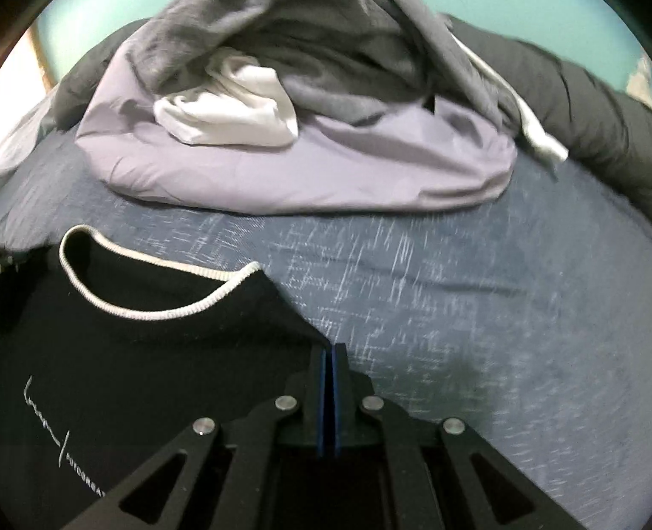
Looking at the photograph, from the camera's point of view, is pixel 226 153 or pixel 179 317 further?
pixel 226 153

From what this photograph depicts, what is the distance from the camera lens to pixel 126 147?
165 millimetres

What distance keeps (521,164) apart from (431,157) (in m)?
0.19

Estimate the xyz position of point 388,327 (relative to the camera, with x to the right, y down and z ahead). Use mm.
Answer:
(34, 33, 136)

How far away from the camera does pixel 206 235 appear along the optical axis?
170 millimetres

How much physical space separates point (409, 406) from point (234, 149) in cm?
21.2

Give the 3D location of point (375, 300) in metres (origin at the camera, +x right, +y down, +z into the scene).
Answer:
(0.028, 0.020, 0.145)

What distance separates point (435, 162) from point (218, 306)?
0.17m

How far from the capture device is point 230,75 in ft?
0.53

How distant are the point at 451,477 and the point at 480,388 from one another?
8.8 cm

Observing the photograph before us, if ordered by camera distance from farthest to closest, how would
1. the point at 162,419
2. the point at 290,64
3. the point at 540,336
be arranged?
the point at 290,64 → the point at 540,336 → the point at 162,419

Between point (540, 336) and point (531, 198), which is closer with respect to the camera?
point (540, 336)

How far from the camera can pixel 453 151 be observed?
0.17 meters

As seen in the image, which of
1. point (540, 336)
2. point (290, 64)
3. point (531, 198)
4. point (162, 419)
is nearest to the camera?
point (162, 419)

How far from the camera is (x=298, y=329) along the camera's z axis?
0.423ft

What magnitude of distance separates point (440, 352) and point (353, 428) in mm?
81

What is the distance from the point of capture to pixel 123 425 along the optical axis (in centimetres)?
9.6

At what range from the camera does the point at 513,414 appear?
0.10 m

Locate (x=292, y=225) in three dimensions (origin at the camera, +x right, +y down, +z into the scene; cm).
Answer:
(-2.2, -2.6, 17.4)

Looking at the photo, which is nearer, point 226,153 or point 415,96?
point 226,153

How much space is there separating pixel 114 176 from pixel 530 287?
34.5cm

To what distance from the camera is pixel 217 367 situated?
0.12 m

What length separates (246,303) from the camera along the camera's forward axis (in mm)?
128
